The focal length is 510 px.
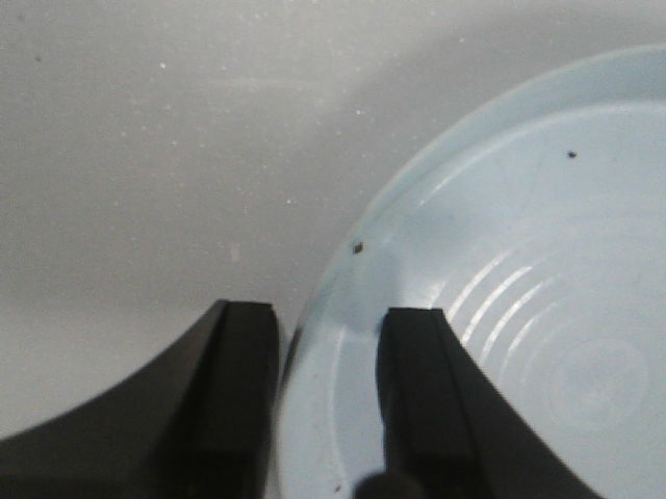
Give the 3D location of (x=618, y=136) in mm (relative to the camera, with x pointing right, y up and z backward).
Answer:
(73, 23, -132)

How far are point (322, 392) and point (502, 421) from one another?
6.2cm

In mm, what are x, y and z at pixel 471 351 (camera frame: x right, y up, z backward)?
(38, -35, -141)

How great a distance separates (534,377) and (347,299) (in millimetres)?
60

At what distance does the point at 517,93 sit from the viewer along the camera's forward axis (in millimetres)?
127

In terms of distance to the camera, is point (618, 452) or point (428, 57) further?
point (618, 452)

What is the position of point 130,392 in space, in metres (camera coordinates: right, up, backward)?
(-0.031, -0.025, -0.077)

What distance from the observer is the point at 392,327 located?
0.352 ft

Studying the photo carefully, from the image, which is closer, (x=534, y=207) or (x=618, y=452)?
(x=534, y=207)

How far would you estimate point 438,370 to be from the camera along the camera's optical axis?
0.09 metres

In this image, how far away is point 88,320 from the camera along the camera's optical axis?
13.5 cm

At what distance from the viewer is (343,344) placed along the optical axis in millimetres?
132

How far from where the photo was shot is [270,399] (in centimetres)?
9.5

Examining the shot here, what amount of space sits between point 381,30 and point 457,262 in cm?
6.2

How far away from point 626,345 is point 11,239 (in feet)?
0.55

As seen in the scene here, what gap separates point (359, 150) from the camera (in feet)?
0.44

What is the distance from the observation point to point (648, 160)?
0.13 meters

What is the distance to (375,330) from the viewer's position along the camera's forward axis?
0.435 ft

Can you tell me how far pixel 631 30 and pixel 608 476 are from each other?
0.421ft
